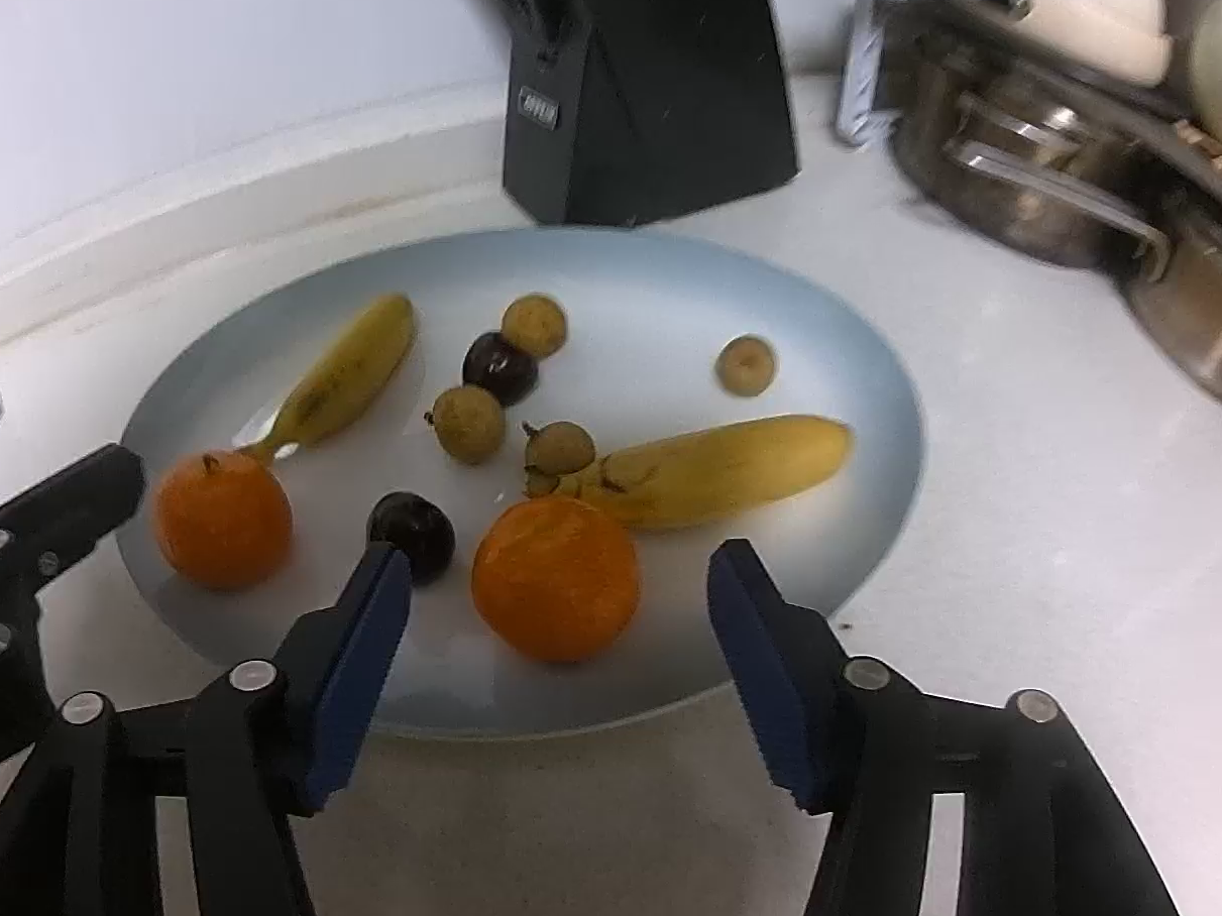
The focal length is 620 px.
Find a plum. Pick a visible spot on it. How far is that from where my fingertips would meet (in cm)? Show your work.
Where the fingertips would meet: pixel (562, 559), depth ≈ 12.9 cm
Plum: pixel (413, 535), depth ≈ 17.8 cm
Ahead = object depth - fingertip depth = 17.8 - 12.9 = 4.9 cm
Right of the fingertips ≈ -4.4 cm
Down from the fingertips ≈ 0.7 cm
Straight-line distance = √(ahead² + right² + down²) = √(4.9² + (-4.4)² + 0.7²) = 6.6 cm
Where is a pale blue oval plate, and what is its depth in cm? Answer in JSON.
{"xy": [852, 341], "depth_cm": 23.1}
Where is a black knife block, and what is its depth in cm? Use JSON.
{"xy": [640, 38], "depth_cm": 25.3}
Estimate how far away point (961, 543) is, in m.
0.187
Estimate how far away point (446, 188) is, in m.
0.379
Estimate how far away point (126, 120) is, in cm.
28.0
